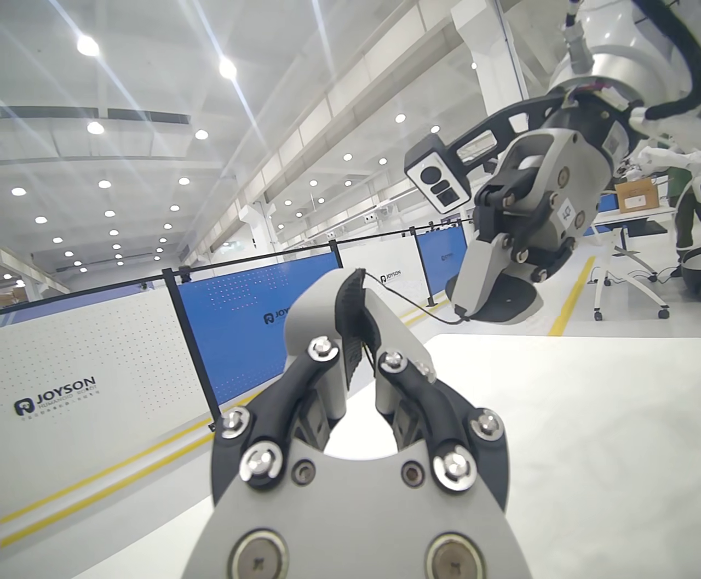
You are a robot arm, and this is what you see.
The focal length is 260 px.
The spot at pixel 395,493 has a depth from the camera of 2.1 inches.
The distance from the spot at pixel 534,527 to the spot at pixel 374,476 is 12.1 inches.
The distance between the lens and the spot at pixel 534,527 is 9.2 inches.
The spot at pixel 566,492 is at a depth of 10.0 inches.
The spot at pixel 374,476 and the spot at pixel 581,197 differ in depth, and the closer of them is the spot at pixel 374,476.
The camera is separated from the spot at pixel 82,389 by 53.6 inches.
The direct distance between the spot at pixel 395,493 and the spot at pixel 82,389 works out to 82.0 inches.
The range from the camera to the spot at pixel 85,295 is 55.9 inches.
